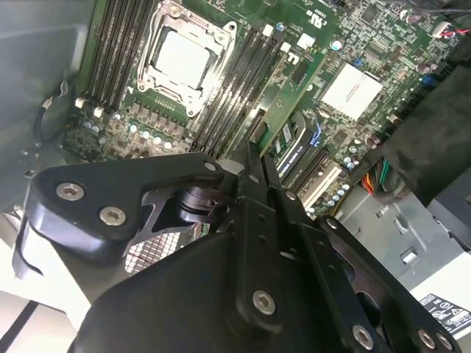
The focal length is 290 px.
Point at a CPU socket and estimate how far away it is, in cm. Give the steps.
Pixel: (187, 51)
Endpoints: (170, 98), (198, 16)
Apparent span = sqrt((198 - 170)**2 + (98 - 16)**2) = 87 px
Real span ~ 8.2 cm
Distance = focal length * real span / apparent span = 290 * 8.2 / 87 = 27.3 cm
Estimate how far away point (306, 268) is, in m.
0.088
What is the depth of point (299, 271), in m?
0.091
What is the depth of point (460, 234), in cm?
20.1
